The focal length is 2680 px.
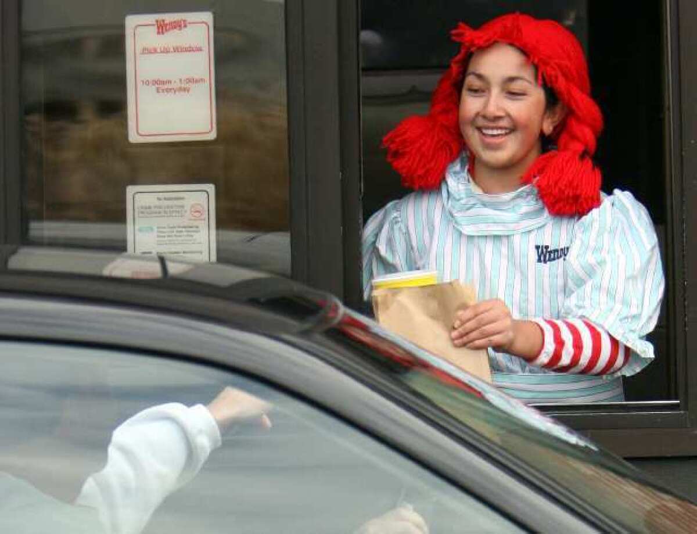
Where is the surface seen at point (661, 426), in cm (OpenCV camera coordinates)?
(102, 52, 874)

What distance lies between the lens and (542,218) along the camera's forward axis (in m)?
8.36

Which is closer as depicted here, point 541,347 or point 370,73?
point 541,347

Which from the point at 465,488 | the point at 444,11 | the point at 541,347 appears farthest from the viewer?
the point at 444,11

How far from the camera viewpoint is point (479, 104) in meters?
8.49

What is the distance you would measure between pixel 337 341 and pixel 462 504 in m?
0.38

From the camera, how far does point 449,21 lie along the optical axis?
1200cm

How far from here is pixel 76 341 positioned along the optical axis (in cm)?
384

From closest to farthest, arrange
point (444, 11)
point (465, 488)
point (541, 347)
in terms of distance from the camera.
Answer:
point (465, 488)
point (541, 347)
point (444, 11)

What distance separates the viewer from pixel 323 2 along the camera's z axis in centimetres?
858

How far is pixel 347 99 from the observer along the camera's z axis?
8.67 metres

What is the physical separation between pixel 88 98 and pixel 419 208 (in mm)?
1154

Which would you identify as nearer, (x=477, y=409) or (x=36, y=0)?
(x=477, y=409)

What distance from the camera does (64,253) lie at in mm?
4610

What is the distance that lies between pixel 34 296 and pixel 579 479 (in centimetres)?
99

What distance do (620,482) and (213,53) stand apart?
4317 millimetres

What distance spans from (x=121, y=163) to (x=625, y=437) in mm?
1881

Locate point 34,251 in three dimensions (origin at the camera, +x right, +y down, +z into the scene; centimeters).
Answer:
(-54, -3, 463)

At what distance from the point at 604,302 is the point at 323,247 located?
1.10 m

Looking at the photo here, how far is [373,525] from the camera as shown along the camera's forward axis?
13.0ft

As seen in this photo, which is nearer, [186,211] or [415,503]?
[415,503]

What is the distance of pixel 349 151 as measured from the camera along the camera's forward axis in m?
8.69

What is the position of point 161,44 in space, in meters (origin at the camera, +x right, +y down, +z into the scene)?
(-0.61, -0.73, 8.78)
